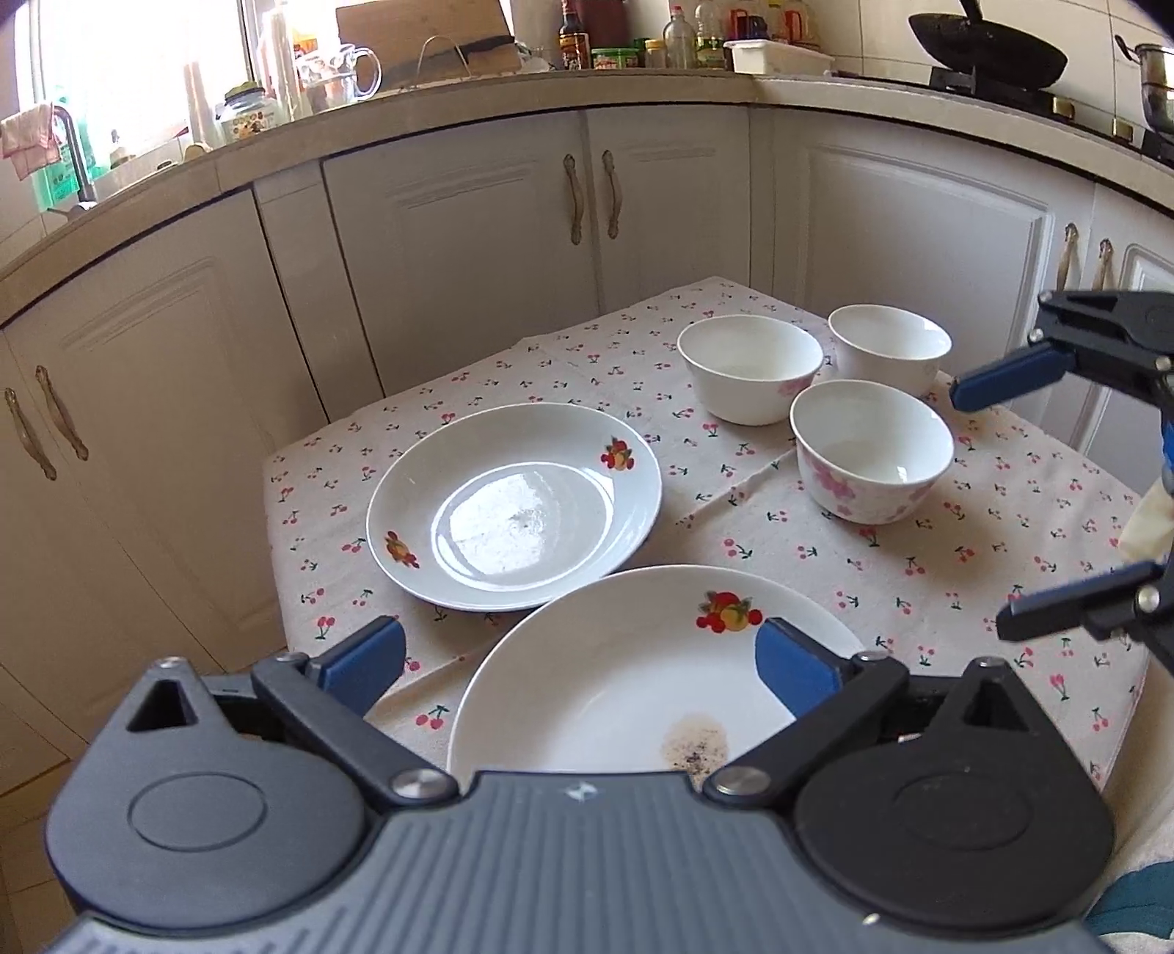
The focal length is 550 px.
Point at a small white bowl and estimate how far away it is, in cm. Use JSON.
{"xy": [748, 362], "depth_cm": 43.2}
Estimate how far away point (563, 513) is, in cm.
34.9
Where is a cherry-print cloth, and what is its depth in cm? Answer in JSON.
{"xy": [1021, 514], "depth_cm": 29.1}
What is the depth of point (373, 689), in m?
0.12
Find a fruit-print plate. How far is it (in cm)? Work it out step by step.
Location: (515, 505)
Edge pixels: (380, 565), (647, 445)
Size in pixels = √((647 − 380)² + (565 − 445)²) = 293 px
Actual size ≈ 17.7 cm
Depth = focal length × actual size / size in pixels = 550 × 17.7 / 293 = 33.2 cm
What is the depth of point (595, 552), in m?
0.32
